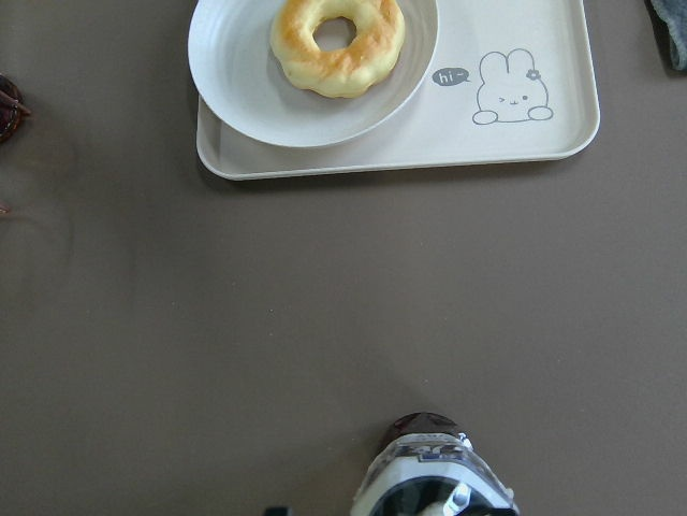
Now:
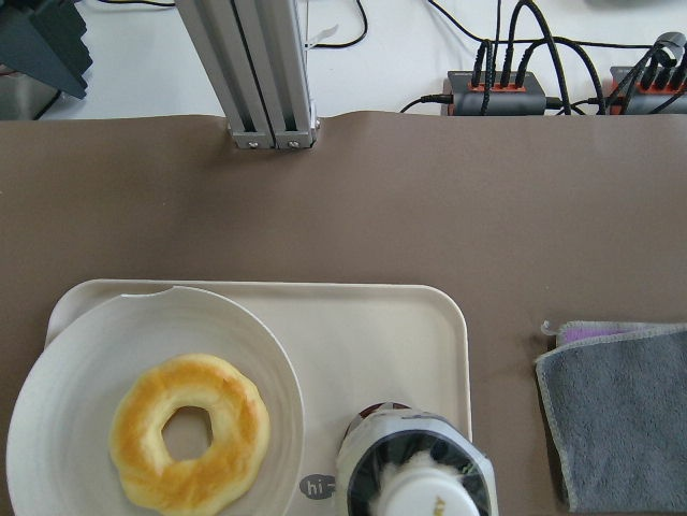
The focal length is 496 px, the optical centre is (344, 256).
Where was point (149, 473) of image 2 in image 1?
[309, 53]
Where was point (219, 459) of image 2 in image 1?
[366, 38]
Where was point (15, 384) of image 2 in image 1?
[181, 36]
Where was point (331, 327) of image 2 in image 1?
out of view
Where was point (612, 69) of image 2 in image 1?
out of view
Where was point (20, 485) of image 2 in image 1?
[202, 81]
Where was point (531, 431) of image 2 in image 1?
[638, 18]
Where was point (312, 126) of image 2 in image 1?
out of view
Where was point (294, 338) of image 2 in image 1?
out of view
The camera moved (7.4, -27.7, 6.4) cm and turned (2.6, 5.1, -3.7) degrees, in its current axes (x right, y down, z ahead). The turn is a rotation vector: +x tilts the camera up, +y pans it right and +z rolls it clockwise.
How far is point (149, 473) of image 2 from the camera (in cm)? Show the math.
Match in image 1: (309, 53)
Lens distortion: small
With the camera's turn undone = (309, 53) rotated by (-2.6, -5.1, 3.7) degrees = (278, 74)
Parallax in y = 74 - 473 = -399 px
Pixels from centre = 74 - 256 = -182 px
Depth = (focal length * move down - pixels from centre * move ahead) / parallax = (496 * (-27.7) - (-182) * 6.4) / (-399) = (-13739.2 - (-1164.8)) / (-399) = -12574.4 / (-399) = 31.5 cm
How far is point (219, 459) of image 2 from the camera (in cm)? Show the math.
Match in image 1: (366, 38)
Lens distortion: small
With the camera's turn undone = (366, 38) rotated by (-2.6, -5.1, 3.7) degrees = (335, 65)
Parallax in y = 65 - 459 = -394 px
Pixels from centre = 65 - 256 = -191 px
Depth = (focal length * move down - pixels from centre * move ahead) / parallax = (496 * (-27.7) - (-191) * 6.4) / (-394) = (-13739.2 - (-1222.4)) / (-394) = -12516.8 / (-394) = 31.8 cm
